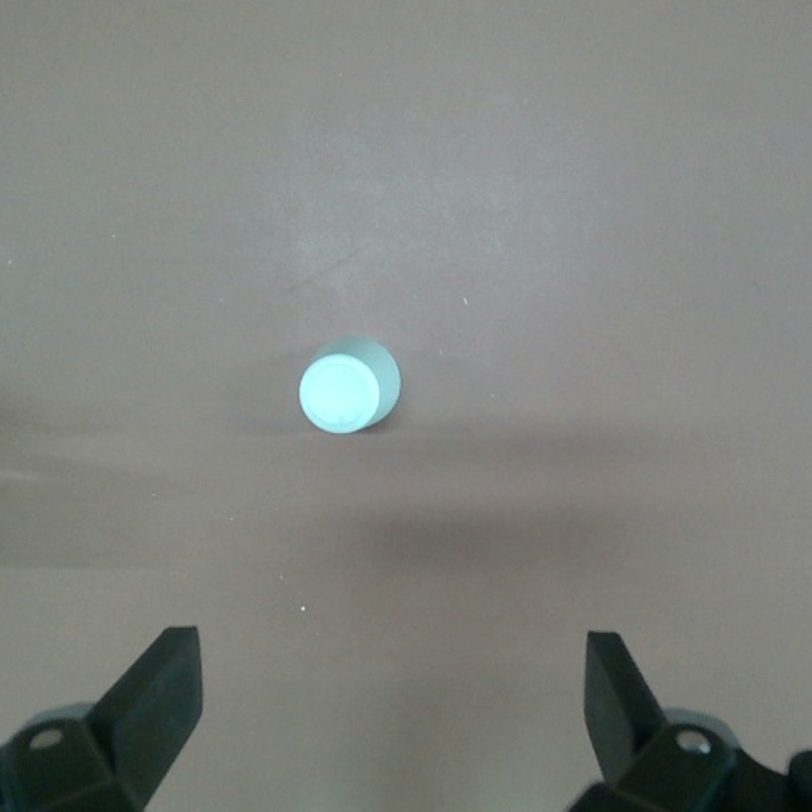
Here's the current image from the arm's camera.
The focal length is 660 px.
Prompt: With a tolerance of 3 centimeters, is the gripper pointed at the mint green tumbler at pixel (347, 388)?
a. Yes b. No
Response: b

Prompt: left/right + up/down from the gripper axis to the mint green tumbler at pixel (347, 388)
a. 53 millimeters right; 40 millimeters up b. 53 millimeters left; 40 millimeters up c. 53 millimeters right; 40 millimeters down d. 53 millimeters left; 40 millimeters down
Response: b

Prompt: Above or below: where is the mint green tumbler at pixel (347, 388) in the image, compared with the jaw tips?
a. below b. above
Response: b

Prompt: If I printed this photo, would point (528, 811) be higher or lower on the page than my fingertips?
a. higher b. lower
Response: b

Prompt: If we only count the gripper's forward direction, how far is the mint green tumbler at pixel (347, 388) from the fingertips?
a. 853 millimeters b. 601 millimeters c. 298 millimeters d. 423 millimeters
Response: c

